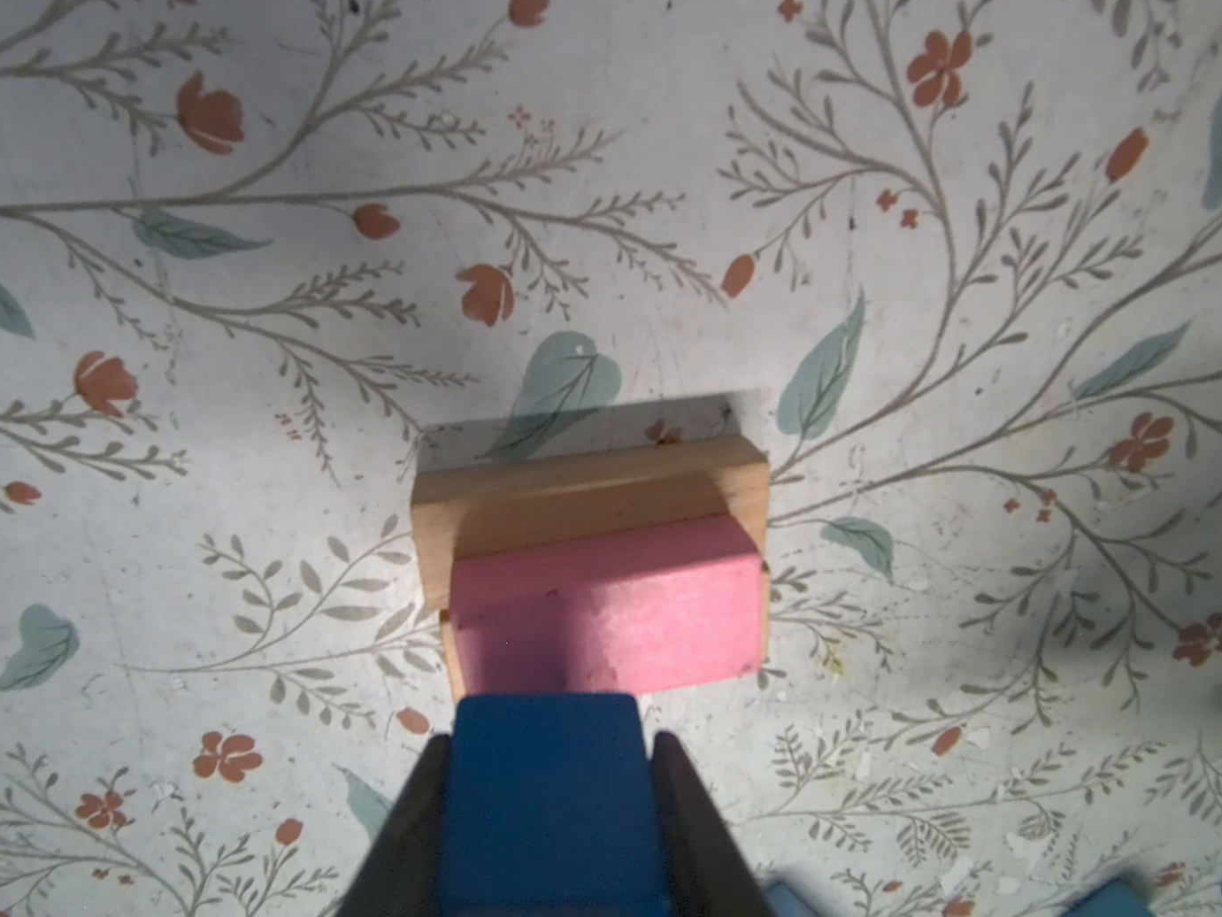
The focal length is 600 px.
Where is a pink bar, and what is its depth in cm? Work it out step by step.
Pixel: (628, 611)
Edges: (454, 643), (760, 591)
Apparent size = sqrt((760 - 454)^2 + (643 - 591)^2) = 310 px
Physical size: about 6.0 cm
Depth = focal length * physical size / apparent size = 600 * 6.0 / 310 = 11.6 cm
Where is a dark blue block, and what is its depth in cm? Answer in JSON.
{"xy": [551, 883], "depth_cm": 7.2}
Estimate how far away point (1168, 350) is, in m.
0.14
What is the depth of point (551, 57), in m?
0.11
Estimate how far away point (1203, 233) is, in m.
0.13
